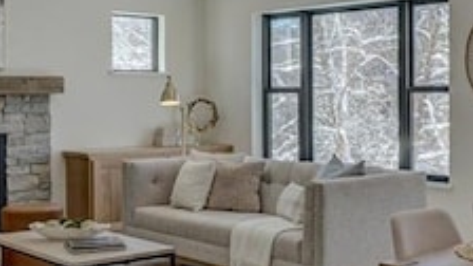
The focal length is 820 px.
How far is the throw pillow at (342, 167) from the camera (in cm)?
533.0
